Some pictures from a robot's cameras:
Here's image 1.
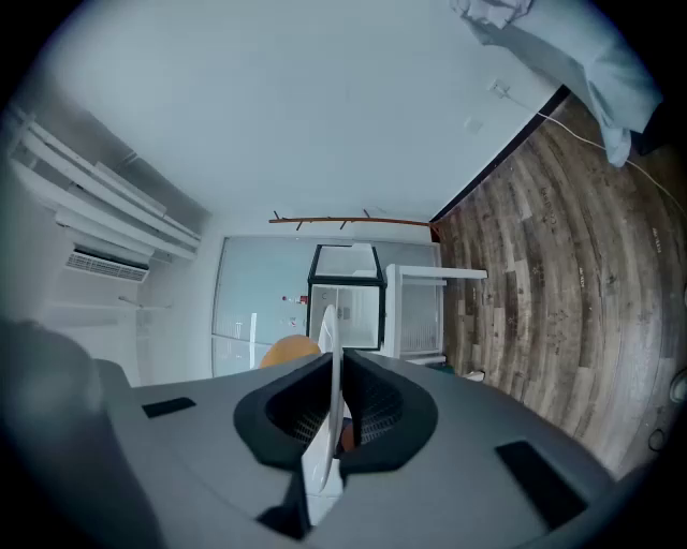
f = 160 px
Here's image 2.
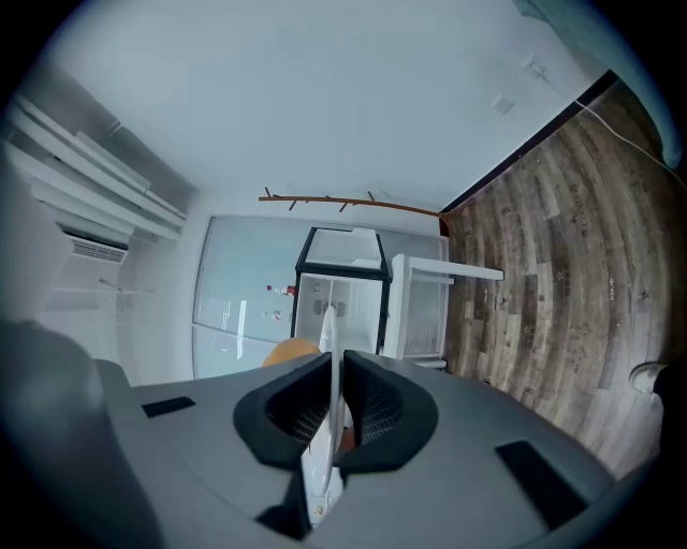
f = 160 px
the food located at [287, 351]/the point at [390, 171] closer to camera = The food located at [287, 351].
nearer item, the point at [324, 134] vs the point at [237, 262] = The point at [324, 134].
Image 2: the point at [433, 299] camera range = 1.27 meters.
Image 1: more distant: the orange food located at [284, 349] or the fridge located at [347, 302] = The fridge.
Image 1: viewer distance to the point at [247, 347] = 1.32 meters.
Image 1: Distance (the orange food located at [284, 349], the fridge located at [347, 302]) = 1.01 meters.
